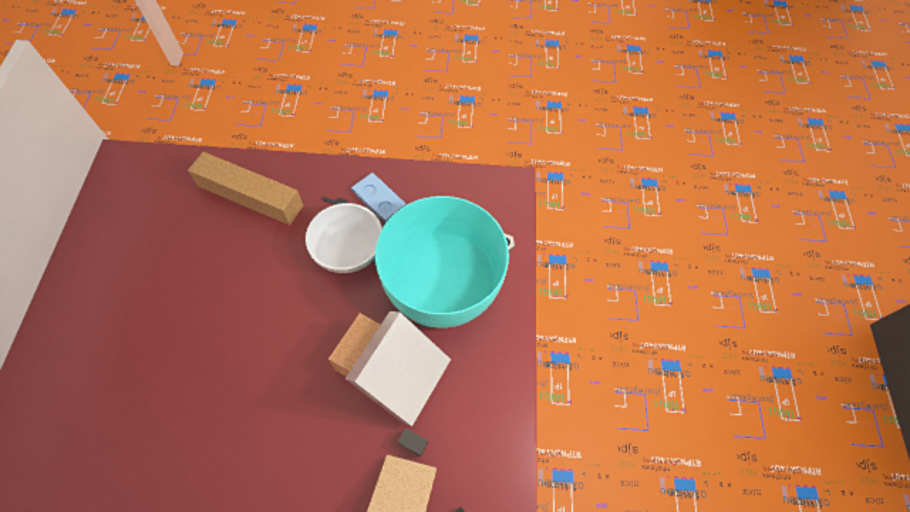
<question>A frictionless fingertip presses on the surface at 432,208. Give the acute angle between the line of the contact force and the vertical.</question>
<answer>86 deg</answer>
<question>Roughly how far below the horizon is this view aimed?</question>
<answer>63 deg</answer>
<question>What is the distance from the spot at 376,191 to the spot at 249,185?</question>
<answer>22.6 cm</answer>
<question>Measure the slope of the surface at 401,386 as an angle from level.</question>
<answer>46 deg</answer>
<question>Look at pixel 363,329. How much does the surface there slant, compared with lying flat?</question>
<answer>0 deg</answer>
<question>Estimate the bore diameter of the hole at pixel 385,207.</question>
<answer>2.6 cm</answer>
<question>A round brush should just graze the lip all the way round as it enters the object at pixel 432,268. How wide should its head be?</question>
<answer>20.9 cm</answer>
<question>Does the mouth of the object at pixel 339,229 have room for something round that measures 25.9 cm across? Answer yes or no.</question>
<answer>no</answer>
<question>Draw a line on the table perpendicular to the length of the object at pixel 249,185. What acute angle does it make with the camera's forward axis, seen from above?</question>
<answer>24 deg</answer>
